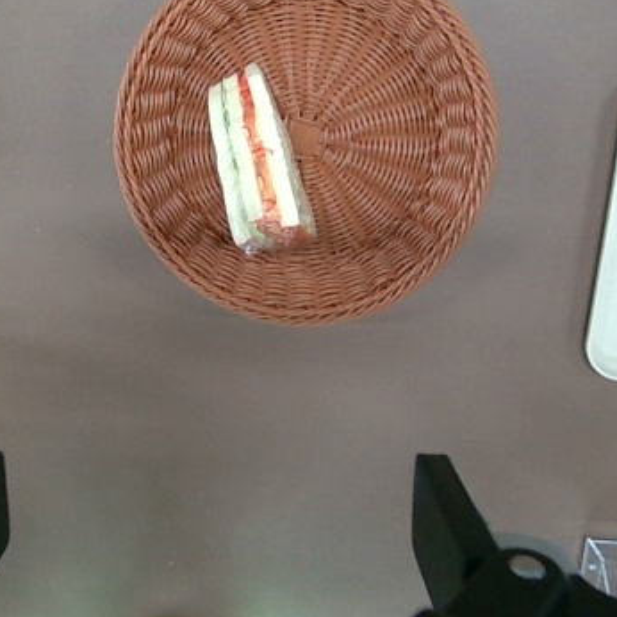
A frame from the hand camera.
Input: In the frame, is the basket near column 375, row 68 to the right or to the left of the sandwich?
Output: Right.
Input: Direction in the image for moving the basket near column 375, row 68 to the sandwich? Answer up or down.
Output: Down.
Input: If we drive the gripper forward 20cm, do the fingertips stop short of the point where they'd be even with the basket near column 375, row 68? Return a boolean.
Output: True
